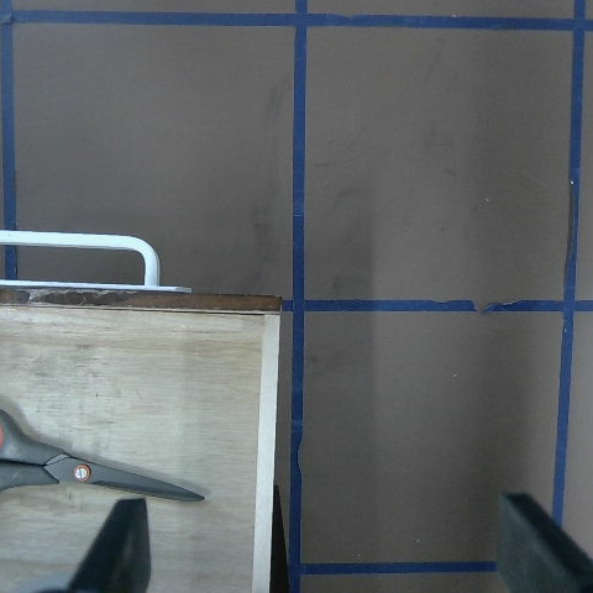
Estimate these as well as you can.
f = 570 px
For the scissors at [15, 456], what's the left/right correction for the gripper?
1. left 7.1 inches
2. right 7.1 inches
1
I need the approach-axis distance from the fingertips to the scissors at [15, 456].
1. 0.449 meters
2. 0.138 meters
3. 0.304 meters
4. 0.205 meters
4
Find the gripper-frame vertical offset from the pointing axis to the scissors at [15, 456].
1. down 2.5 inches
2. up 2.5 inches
1
